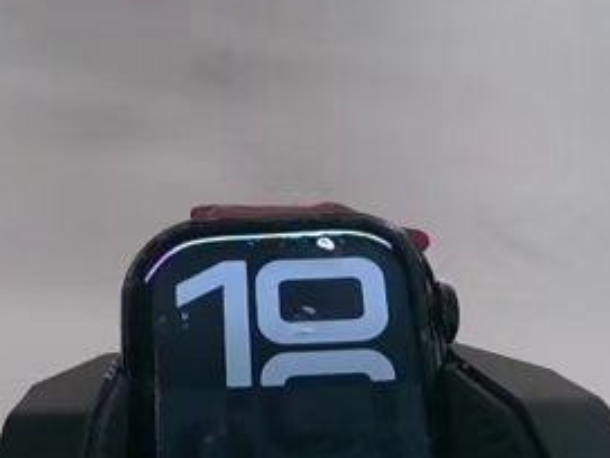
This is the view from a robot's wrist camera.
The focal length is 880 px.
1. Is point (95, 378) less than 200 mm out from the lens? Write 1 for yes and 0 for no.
1
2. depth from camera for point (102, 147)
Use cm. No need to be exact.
21 cm
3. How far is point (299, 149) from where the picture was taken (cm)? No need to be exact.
22 cm
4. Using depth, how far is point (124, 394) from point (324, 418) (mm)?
20 mm
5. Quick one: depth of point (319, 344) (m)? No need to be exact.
0.09 m
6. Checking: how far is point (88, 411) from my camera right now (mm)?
79 mm
